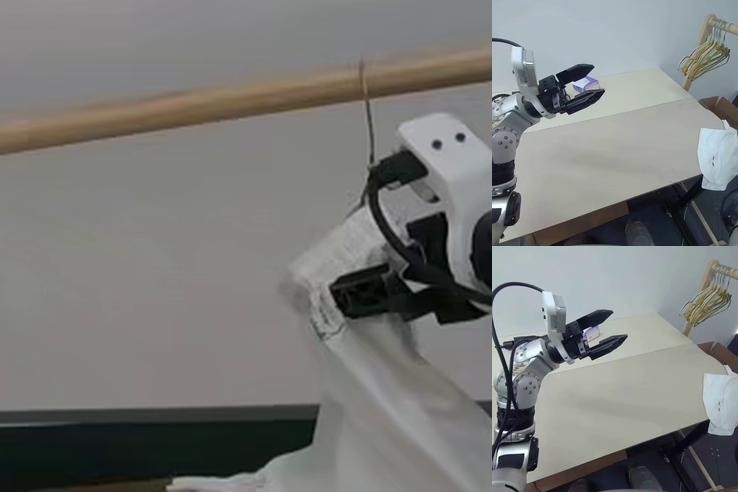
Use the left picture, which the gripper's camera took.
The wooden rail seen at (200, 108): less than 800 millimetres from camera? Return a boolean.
true
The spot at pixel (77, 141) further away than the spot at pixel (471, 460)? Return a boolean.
true
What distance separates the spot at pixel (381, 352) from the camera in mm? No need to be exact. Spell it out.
five hundred thirty millimetres
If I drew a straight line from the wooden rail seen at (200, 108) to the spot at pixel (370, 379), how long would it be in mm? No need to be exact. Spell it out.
two hundred thirty-four millimetres
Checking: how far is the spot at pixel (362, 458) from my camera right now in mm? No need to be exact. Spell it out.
five hundred seventy-five millimetres
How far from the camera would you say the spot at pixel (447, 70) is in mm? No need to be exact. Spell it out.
six hundred two millimetres
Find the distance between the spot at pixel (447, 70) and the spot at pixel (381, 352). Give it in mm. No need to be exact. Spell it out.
two hundred millimetres
